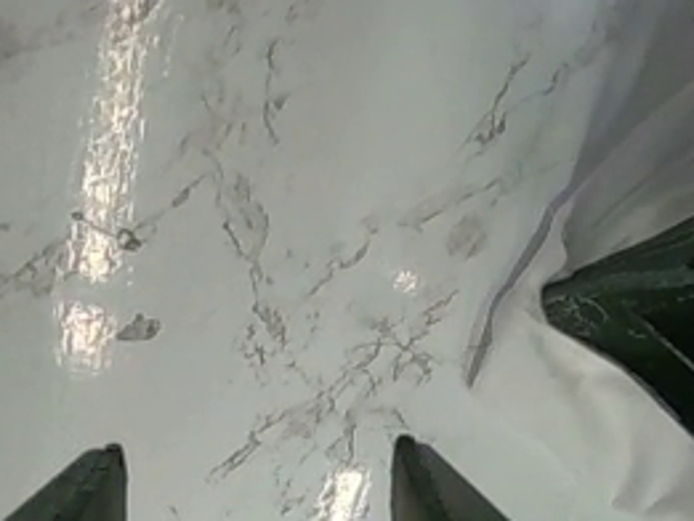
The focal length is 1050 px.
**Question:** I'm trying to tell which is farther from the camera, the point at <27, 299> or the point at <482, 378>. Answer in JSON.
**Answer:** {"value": "point at <482, 378>"}

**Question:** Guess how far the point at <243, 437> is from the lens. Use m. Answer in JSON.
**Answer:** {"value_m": 0.287}

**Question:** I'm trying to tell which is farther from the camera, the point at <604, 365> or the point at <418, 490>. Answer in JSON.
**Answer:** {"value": "point at <604, 365>"}

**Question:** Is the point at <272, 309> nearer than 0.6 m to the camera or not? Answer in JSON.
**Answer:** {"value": true}

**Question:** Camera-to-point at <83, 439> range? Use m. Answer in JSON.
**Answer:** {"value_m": 0.265}

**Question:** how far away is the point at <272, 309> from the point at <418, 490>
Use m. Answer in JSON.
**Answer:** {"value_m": 0.152}

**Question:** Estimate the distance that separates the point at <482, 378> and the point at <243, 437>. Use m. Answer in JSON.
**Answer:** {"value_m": 0.077}

